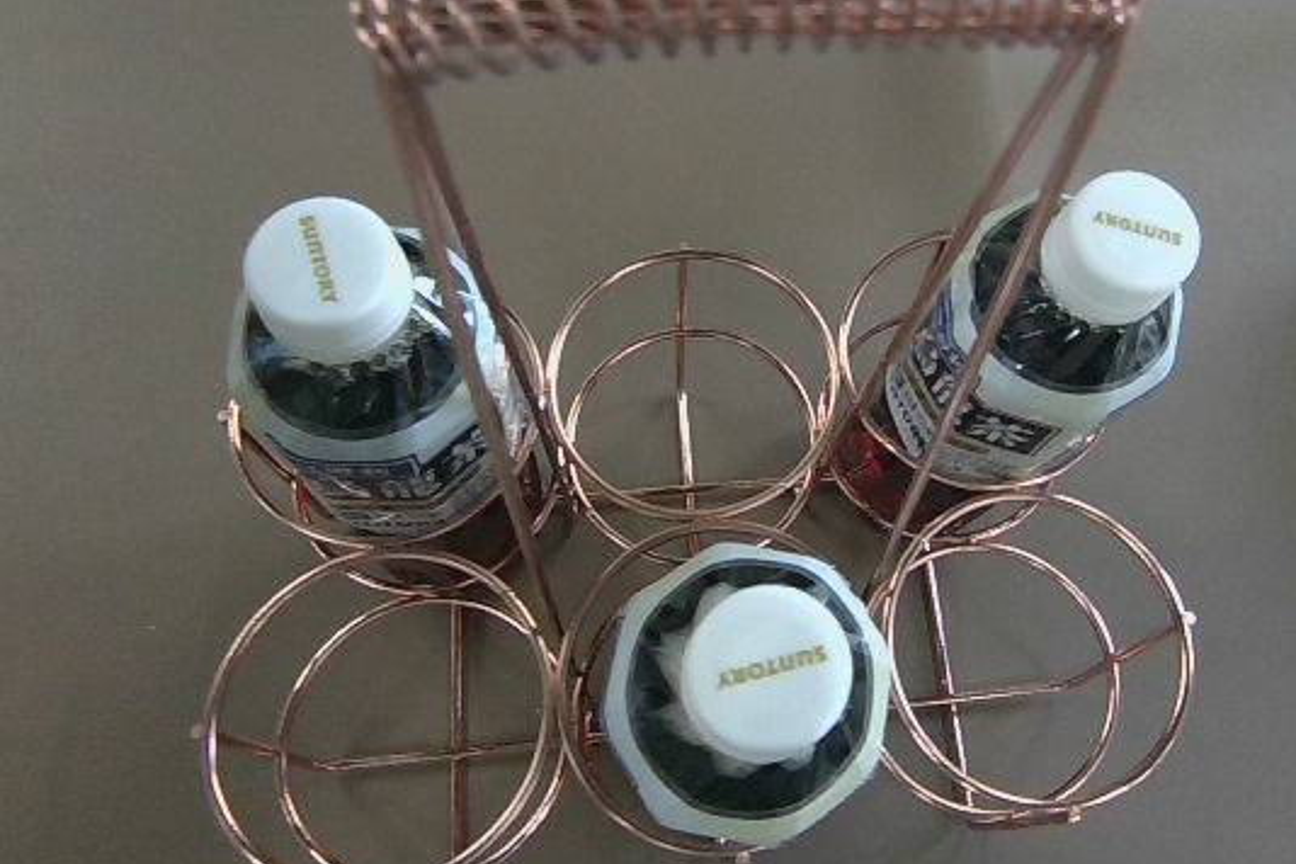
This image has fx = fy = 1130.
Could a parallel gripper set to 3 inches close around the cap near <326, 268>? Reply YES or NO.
YES
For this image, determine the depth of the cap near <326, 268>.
22.6 centimetres
